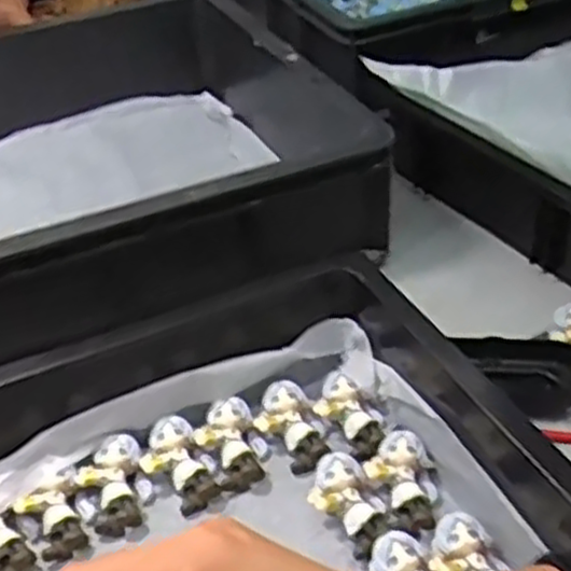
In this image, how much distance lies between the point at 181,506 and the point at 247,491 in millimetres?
40

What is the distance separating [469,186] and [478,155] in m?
0.038

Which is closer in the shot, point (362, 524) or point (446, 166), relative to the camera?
point (362, 524)

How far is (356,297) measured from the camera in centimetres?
52.6

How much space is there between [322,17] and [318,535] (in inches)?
19.48

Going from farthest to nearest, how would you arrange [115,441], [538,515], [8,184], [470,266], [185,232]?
[8,184]
[470,266]
[185,232]
[115,441]
[538,515]

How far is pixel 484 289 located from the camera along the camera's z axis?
62.7cm

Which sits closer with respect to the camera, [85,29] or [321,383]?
[321,383]

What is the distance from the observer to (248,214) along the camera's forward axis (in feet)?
1.876

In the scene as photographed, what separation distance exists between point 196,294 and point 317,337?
93mm

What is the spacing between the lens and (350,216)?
601 mm

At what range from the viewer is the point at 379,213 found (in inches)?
24.09

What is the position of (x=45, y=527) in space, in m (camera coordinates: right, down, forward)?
(-0.135, 0.136, 0.474)

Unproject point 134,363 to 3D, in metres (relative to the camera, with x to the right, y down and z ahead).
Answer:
(-0.101, 0.052, 0.553)

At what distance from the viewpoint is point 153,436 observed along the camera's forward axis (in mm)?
510

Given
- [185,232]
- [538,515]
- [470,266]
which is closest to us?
[538,515]

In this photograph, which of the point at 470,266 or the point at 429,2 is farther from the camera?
the point at 429,2

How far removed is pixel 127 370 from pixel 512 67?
400 mm

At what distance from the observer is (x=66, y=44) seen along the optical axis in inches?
31.62

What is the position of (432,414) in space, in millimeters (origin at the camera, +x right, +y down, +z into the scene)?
(85, 75, 479)

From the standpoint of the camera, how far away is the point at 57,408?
21.75 inches

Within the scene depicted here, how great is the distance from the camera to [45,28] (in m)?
0.790

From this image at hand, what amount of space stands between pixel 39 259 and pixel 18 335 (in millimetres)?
66
